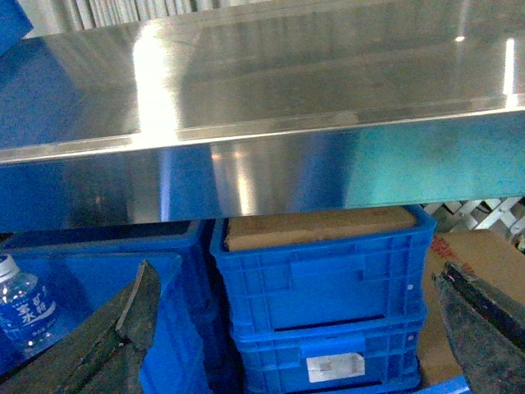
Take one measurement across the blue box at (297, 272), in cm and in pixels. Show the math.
True size ≈ 28.7 cm
Edge pixels: (223, 278), (423, 263)
Apparent size = √((423 − 223)² + (278 − 263)²) = 201 px
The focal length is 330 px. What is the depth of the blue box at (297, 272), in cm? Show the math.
Depth = focal length × true size / apparent size = 330 × 28.7 / 201 = 47.1 cm
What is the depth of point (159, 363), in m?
0.39
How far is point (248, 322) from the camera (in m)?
0.50
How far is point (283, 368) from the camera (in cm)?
53.5
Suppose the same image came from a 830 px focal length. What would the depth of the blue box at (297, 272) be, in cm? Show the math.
Depth = focal length × true size / apparent size = 830 × 28.7 / 201 = 118.5 cm
